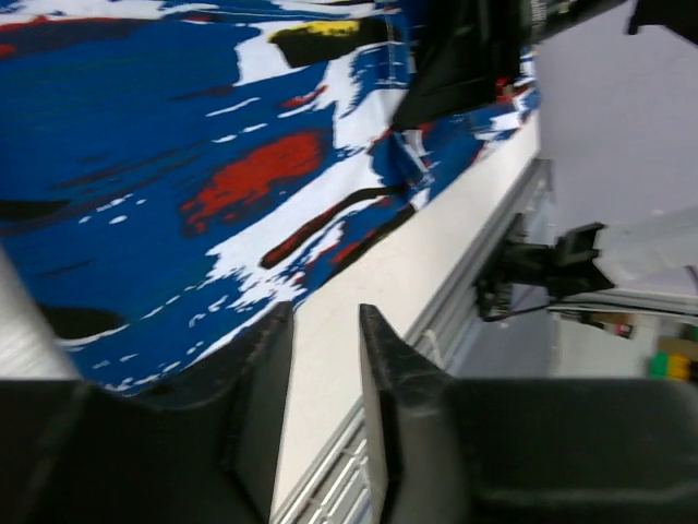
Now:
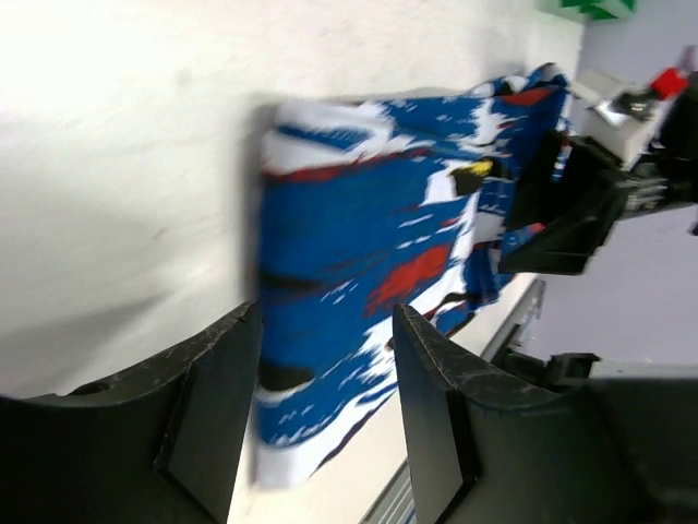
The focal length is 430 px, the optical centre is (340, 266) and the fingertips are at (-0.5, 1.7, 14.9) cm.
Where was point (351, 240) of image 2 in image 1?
[107, 138]
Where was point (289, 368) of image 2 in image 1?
[72, 310]
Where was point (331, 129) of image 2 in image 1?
out of view
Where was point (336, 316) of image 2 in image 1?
[129, 240]
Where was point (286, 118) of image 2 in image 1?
out of view
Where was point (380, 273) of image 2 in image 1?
[189, 179]
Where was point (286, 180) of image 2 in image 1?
out of view
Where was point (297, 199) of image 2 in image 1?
out of view
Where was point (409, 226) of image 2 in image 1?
[227, 113]
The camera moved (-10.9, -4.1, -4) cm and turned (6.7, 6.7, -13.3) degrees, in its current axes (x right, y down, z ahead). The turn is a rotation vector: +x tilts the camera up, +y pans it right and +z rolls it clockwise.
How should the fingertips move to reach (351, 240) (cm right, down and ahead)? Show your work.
In image 1: (107, 138)
Lens distortion: small
Without the rotation = (107, 138) rotated by (-6.7, -6.7, 13.3) degrees = (80, 127)
Parallax in x = 80 - 351 = -271 px
Pixels from centre = 80 - 340 = -260 px
Depth = (focal length · move right - pixels from centre · move ahead) / parallax = (430 · (-10.9) - (-260) · (-4)) / (-271) = (-4687 - 1040) / (-271) = -5727 / (-271) = 21.1 cm
Right of the camera = (x - centre x) · depth / focal length = (351 - 340) · 21.1 / 430 = 0.5 cm
Down from the camera = (y - centre y) · depth / focal length = (240 - 266) · 21.1 / 430 = -1.3 cm
From the fingertips = (right, down, depth) - fingertips = (0.5, -1.3, 21.1) - (-0.5, 1.7, 14.9) = (1.0, -3.0, 6.2) cm
Would closing now pinch that exact spot? no
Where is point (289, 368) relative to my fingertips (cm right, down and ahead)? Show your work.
In image 1: (72, 310)
Lens distortion: small
Without the rotation = (72, 310) rotated by (-6.7, -6.7, 13.3) degrees = (-16, 291)
Parallax in x = -16 - 289 = -305 px
Pixels from centre = -16 - 340 = -356 px
Depth = (focal length · move right - pixels from centre · move ahead) / parallax = (430 · (-10.9) - (-356) · (-4)) / (-305) = (-4687 - 1424) / (-305) = -6111 / (-305) = 20.0 cm
Right of the camera = (x - centre x) · depth / focal length = (289 - 340) · 20.0 / 430 = -2.4 cm
Down from the camera = (y - centre y) · depth / focal length = (368 - 266) · 20.0 / 430 = 4.7 cm
From the fingertips = (right, down, depth) - fingertips = (-2.4, 4.7, 20.0) - (-0.5, 1.7, 14.9) = (-1.9, 3.0, 5.1) cm
Would closing now pinch that exact spot? no
